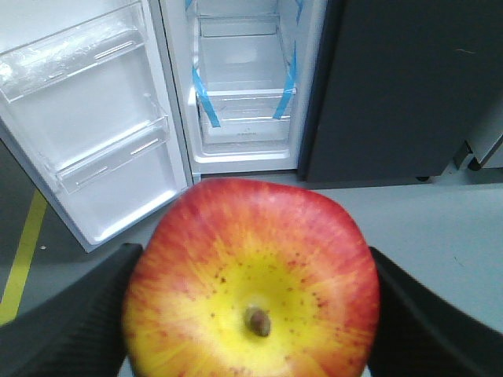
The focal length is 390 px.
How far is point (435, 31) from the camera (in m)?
0.869
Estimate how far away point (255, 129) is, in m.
1.248
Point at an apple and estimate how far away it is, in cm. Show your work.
Position in the image: (251, 280)
Opposite edges: (131, 277), (378, 277)
Size in the image = 378 − 131 = 247 px
Actual size ≈ 6.0 cm
Depth = focal length × actual size ÷ size in the image = 390 × 6.0 ÷ 247 = 9.5 cm
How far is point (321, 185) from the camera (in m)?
1.347
